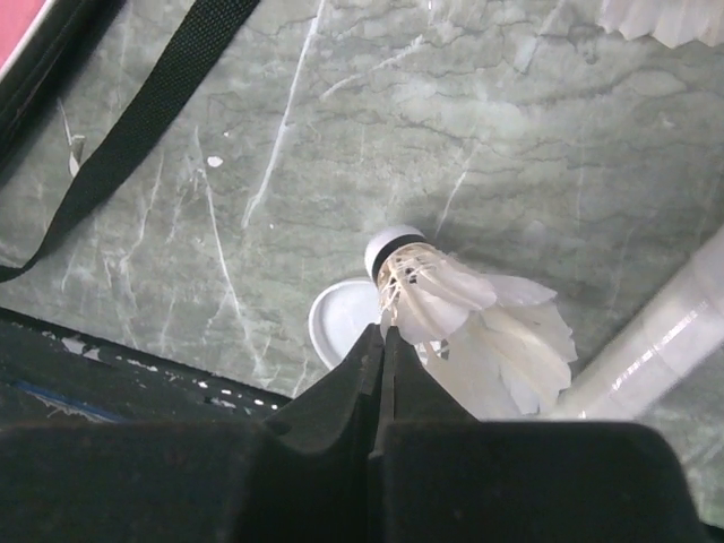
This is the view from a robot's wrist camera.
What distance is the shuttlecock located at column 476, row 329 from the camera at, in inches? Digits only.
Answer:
6.4
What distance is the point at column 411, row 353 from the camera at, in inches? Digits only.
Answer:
4.4
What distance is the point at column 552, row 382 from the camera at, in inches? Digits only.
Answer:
6.1
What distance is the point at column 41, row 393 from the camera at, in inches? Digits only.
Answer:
15.1
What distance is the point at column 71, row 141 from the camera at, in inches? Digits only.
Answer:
10.1
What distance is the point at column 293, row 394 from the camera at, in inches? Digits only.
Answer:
11.2
